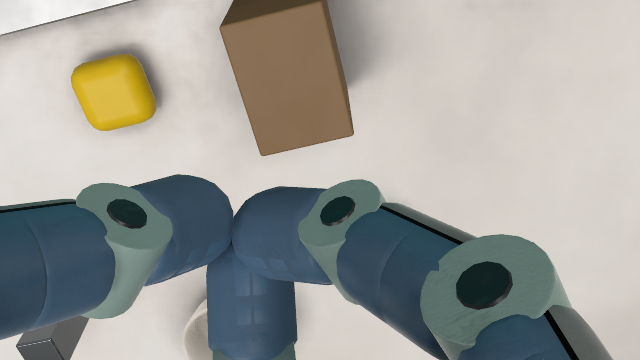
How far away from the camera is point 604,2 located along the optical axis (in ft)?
1.479

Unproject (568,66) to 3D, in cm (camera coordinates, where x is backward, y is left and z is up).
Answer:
(-47.4, -19.2, 8.8)

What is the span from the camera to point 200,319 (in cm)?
57.4

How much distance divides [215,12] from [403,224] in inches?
15.35

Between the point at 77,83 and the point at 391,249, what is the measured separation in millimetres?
412

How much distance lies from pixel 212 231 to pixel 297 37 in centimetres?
27.3

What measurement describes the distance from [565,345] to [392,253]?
0.030 meters

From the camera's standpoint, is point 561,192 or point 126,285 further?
point 561,192

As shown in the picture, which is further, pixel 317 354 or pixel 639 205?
pixel 317 354

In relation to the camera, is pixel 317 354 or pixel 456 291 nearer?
pixel 456 291

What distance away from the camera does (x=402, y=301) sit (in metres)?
0.086

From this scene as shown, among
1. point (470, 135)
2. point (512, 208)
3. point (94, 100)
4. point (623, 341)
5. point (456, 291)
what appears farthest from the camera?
point (623, 341)

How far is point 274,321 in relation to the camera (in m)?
0.120

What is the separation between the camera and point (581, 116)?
49.4 cm

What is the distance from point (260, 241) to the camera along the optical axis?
0.114m

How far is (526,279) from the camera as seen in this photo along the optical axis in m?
0.075

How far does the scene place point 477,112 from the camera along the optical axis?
49.1 centimetres

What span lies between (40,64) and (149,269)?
42.5 centimetres

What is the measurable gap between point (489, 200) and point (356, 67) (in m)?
0.168

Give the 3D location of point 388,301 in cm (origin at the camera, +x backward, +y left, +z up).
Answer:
(-8.9, -1.0, -1.8)

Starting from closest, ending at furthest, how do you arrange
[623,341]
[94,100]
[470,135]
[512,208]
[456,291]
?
[456,291], [94,100], [470,135], [512,208], [623,341]

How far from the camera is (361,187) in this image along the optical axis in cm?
10.7

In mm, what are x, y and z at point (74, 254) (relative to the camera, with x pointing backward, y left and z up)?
(-87, 35, -11)
